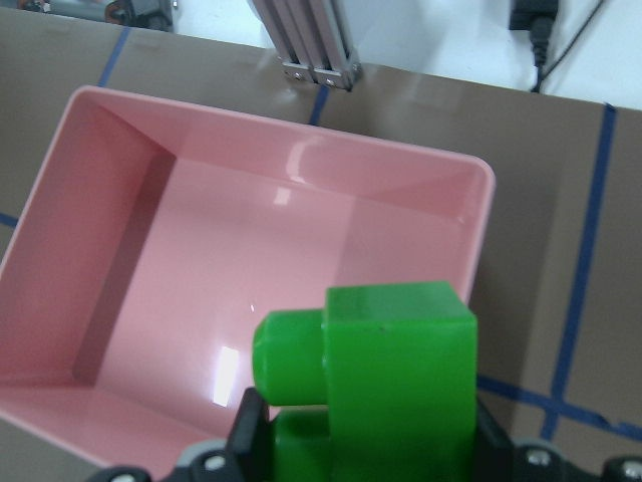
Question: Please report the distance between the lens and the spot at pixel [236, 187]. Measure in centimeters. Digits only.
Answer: 42

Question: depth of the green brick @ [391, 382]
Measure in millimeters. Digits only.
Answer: 118

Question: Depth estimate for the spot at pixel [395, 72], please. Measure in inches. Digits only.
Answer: 16

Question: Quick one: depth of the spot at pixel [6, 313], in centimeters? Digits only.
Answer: 35

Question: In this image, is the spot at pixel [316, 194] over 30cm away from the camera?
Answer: Yes

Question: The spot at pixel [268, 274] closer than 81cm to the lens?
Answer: Yes

